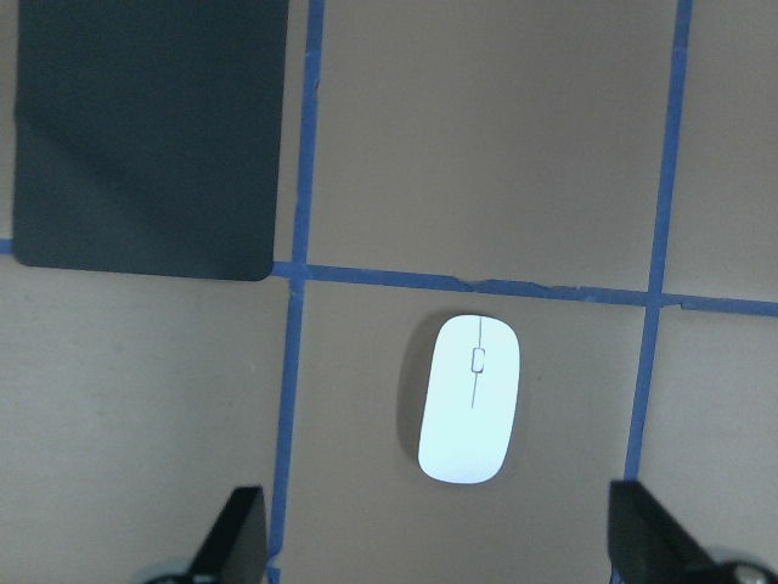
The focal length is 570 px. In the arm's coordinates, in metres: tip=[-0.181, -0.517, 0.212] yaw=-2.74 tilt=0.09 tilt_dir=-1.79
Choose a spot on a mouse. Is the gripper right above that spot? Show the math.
Mouse: at (472, 398)
Where the gripper would land: (393, 367)
Offset right in the picture ≈ 0.049 m
Offset up in the picture ≈ -0.018 m
Picture right, in the arm's axes = (cos(yaw), sin(yaw)) = (cos(-2.74), sin(-2.74)) = (-0.920, -0.391)
Picture up, in the arm's axes = (-sin(yaw), cos(yaw)) = (0.391, -0.920)
Move = offset right * picture right + offset up * picture up = 0.049 * (-0.920, -0.391) + (-0.018) * (0.391, -0.920) = (-0.052, -0.003) m
New position = tip + move = (-0.181, -0.517) + (-0.052, -0.003) = (-0.233, -0.520) m
Length of the move = sqrt((-0.052)^2 + (-0.003)^2) = 0.052 m
Lined up (within 0.02 m)? 0.052 >= 0.02, so no
